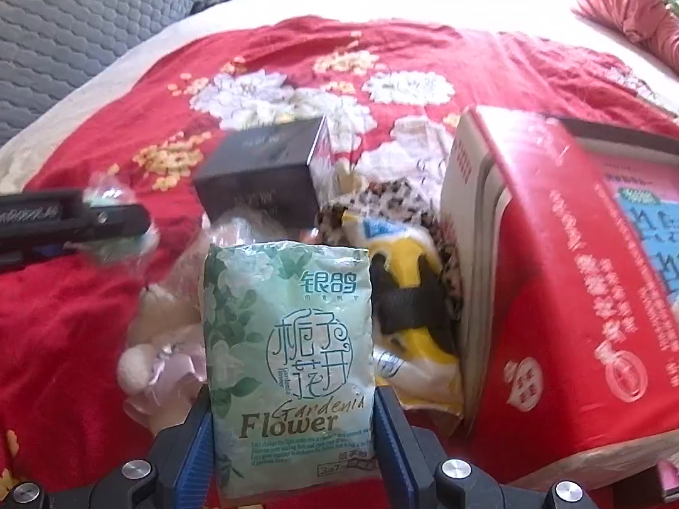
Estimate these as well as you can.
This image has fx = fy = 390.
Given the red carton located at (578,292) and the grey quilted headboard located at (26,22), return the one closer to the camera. The red carton
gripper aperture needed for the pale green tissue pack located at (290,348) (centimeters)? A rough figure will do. 5 cm
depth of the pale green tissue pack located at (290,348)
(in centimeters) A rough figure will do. 10 cm
